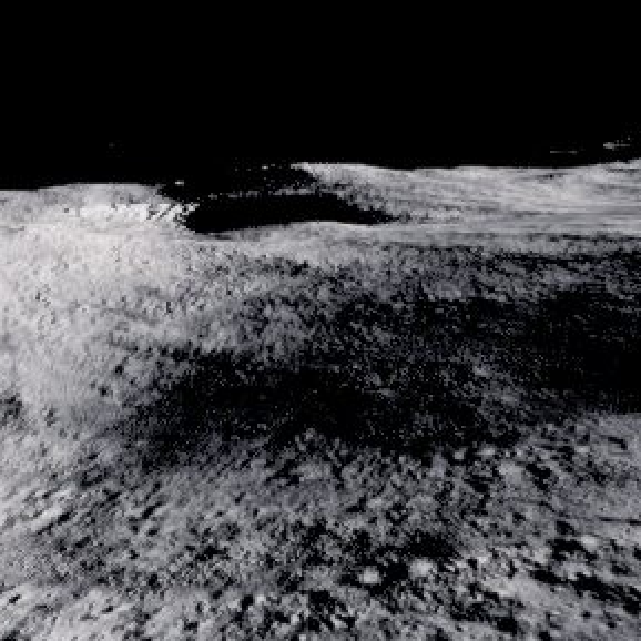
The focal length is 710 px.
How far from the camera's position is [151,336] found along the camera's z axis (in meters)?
69.0

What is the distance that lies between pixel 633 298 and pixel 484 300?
49.3 feet

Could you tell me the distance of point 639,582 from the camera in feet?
50.0

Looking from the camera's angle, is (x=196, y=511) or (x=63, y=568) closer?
(x=63, y=568)

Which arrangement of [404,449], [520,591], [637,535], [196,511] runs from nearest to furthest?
[520,591] → [637,535] → [196,511] → [404,449]

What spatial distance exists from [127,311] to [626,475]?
196 feet

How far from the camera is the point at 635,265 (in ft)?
218

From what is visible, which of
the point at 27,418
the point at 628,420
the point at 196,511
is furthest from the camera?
the point at 27,418

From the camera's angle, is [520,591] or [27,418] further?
[27,418]

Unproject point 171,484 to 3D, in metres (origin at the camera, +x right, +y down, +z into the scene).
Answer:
(-7.02, 8.01, 39.04)

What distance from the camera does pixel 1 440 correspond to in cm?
5197

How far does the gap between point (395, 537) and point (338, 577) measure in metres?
3.32

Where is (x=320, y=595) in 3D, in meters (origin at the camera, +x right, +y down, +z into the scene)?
(0.22, 6.95, 19.59)

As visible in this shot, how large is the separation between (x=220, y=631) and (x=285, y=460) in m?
20.1

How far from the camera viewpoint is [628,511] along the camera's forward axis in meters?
20.2

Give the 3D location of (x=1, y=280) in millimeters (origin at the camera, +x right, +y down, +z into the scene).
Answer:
(-31809, -4683, 79891)

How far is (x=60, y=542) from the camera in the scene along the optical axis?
32.4m

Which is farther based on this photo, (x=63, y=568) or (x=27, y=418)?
(x=27, y=418)

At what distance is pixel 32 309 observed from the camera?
74.2 meters

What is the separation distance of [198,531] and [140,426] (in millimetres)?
23502

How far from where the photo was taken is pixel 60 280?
82720 millimetres

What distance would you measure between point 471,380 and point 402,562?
24623 millimetres

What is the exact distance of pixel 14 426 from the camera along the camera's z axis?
177ft
